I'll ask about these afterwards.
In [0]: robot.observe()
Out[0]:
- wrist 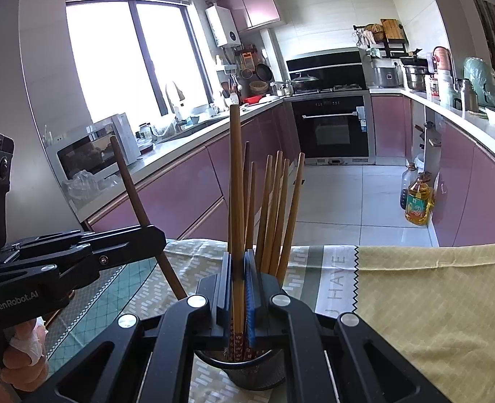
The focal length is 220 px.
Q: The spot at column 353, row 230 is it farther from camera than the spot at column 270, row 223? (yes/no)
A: yes
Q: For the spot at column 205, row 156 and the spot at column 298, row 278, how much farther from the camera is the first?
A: approx. 33.2 inches
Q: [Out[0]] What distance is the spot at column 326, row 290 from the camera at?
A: approx. 10.2 inches
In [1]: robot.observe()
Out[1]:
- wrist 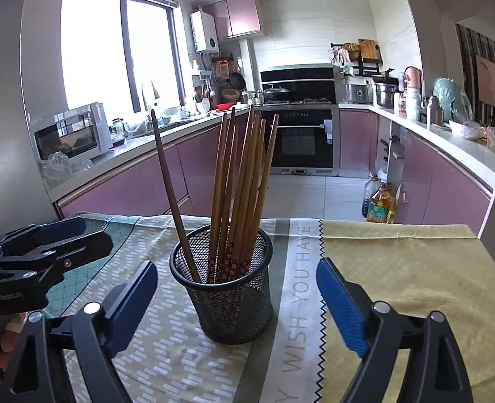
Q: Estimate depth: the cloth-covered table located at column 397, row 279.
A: approx. 8.8 inches
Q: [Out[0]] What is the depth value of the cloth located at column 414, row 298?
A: approx. 7.8 inches
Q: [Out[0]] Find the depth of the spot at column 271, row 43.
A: approx. 86.0 inches
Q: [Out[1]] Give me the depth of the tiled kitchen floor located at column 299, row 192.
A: approx. 81.5 inches
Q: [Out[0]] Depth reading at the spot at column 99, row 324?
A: approx. 10.7 inches
